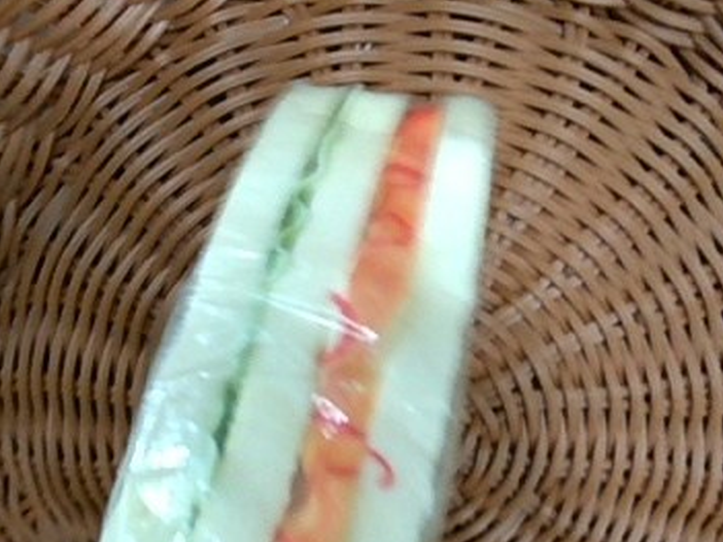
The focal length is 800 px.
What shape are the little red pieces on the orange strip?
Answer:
They are thin, curly shreds.
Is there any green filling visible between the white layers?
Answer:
Yes, a thin strip of green runs between two of the white layers.
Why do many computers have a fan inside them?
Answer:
The fan moves air to carry heat away from parts such as the processor.
the spot near [305, 479] or pixel [141, 108] nearer to camera
Answer:
Out of the spot near [305, 479] and pixel [141, 108], closest to the camera is the spot near [305, 479].
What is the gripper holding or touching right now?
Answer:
No gripper is visible in the photo
